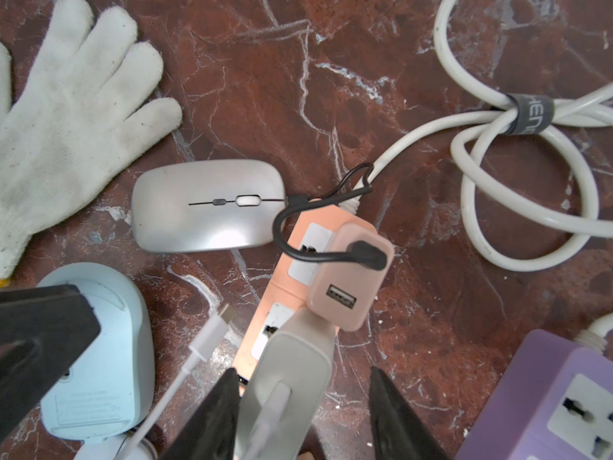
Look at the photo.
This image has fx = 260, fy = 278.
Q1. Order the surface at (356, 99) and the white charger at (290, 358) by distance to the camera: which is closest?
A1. The white charger at (290, 358)

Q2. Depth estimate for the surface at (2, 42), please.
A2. 20.7 centimetres

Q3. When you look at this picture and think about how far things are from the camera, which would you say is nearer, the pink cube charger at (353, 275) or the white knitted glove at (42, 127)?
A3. The pink cube charger

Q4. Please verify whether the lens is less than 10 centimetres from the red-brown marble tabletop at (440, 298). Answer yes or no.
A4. No

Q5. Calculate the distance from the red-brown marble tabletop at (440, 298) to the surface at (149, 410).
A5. 21.5 centimetres

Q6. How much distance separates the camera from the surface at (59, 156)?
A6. 19.0 centimetres

